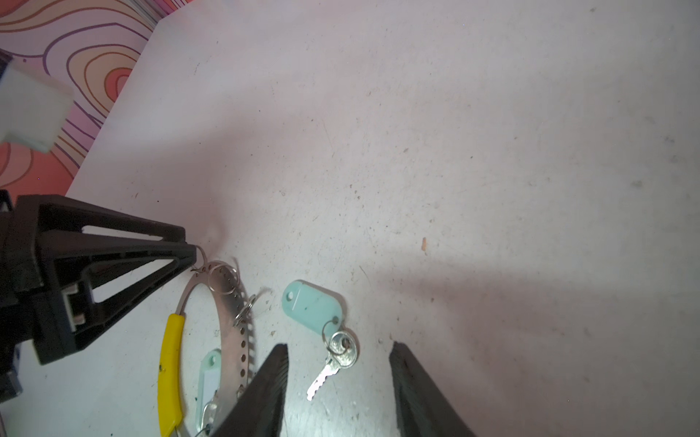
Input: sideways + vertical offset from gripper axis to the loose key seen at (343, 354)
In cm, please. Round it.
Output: Aligning the claw with the loose key seen at (343, 354) in the gripper's frame takes 1 cm to the right and 4 cm down.
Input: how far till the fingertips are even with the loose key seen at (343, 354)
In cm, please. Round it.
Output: Along the gripper's pointing direction, the loose key seen at (343, 354) lies ahead of the fingertips by 3 cm.
